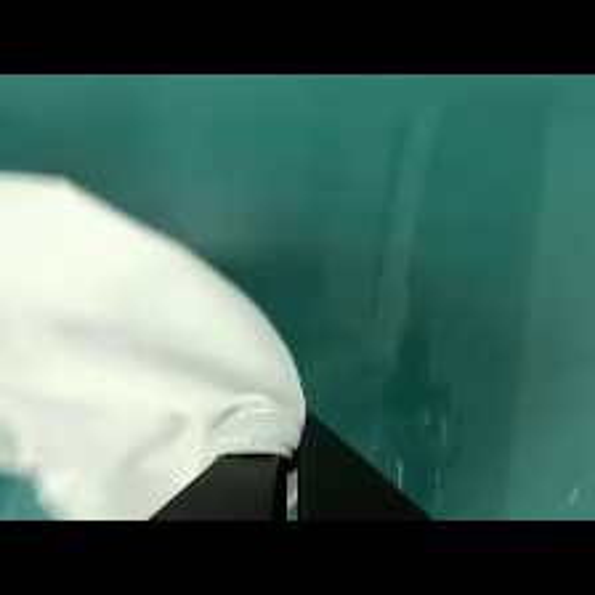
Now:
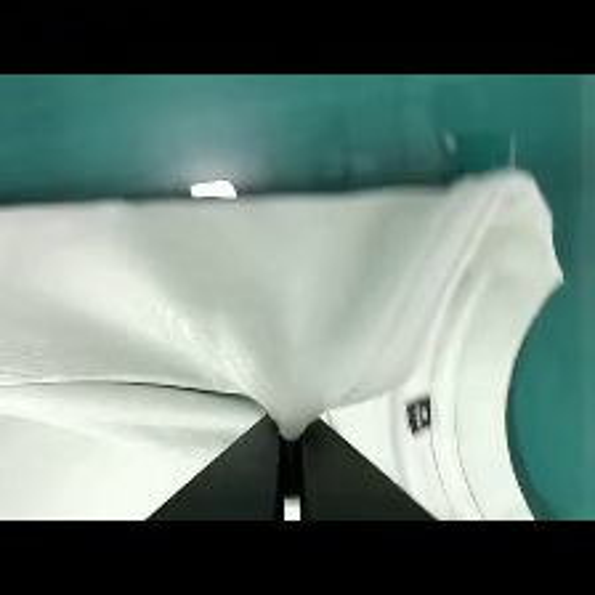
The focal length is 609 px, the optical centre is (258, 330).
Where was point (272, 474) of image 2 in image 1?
on the gripper
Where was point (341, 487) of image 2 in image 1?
on the gripper
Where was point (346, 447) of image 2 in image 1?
on the gripper
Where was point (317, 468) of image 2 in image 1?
on the gripper
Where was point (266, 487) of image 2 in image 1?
on the gripper
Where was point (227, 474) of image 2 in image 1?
on the gripper
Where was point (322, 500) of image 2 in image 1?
on the gripper
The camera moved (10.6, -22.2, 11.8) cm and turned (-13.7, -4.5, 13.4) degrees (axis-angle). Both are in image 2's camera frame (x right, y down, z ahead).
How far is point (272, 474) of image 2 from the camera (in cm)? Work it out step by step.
Same point in image 1: it moves with the camera, so can't triangulate
Estimated depth: about 13.0 cm
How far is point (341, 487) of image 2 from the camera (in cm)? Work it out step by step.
Same point in image 1: it moves with the camera, so can't triangulate
Estimated depth: about 11.6 cm
